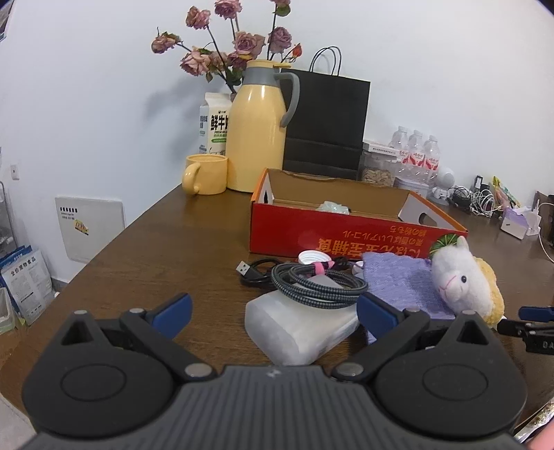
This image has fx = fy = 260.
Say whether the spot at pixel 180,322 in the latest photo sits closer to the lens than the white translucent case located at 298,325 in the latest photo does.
Yes
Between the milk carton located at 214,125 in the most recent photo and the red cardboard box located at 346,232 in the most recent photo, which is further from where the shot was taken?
milk carton
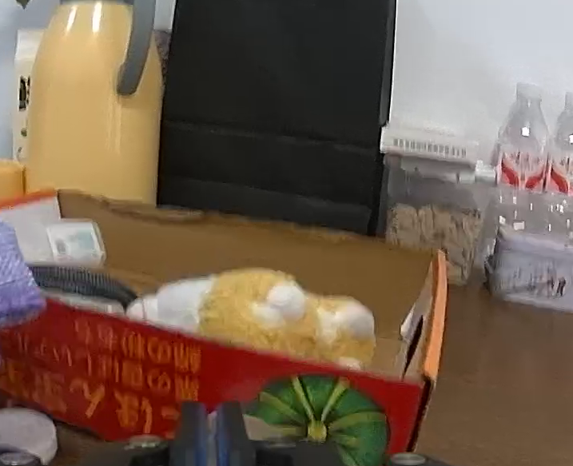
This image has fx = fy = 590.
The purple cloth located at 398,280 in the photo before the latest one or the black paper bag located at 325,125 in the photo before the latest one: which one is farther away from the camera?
black paper bag
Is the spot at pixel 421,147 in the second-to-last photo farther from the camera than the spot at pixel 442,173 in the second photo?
Yes
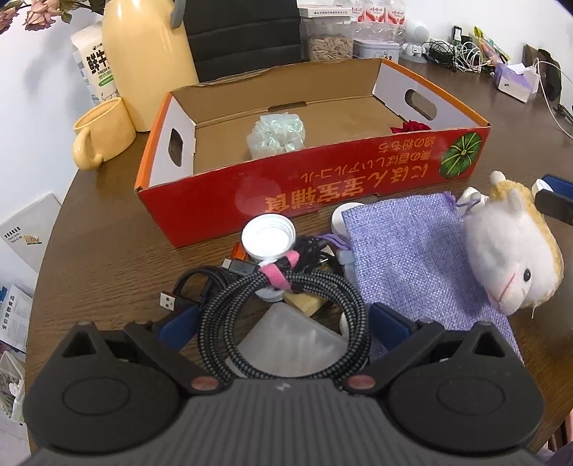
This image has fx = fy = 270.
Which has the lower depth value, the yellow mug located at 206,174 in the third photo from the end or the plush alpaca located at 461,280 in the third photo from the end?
plush alpaca
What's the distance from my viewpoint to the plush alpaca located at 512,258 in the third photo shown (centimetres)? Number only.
10
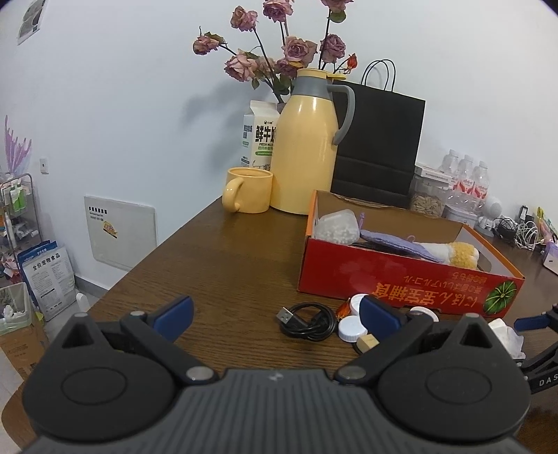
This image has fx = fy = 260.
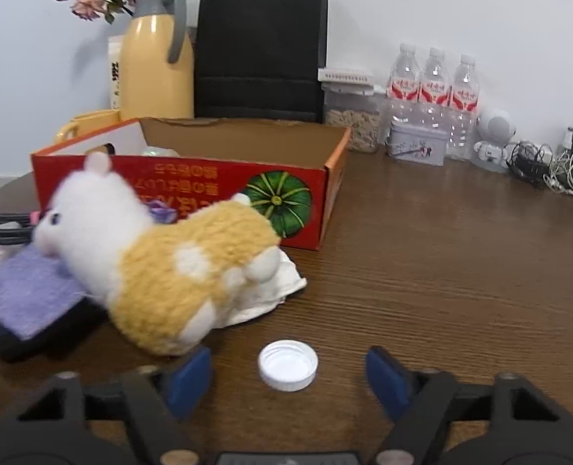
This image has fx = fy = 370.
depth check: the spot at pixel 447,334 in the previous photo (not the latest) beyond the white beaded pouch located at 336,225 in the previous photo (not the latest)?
No
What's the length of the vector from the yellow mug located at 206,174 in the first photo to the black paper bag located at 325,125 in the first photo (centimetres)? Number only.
36
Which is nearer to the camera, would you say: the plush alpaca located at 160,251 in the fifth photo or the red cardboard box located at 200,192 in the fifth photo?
plush alpaca
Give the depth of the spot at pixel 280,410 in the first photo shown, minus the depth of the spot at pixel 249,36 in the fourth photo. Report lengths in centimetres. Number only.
-59
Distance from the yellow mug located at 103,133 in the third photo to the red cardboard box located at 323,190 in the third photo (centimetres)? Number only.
35
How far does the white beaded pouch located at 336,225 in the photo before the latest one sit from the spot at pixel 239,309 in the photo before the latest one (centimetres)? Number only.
20
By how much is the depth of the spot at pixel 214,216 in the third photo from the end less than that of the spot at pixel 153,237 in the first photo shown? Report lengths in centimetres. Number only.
15
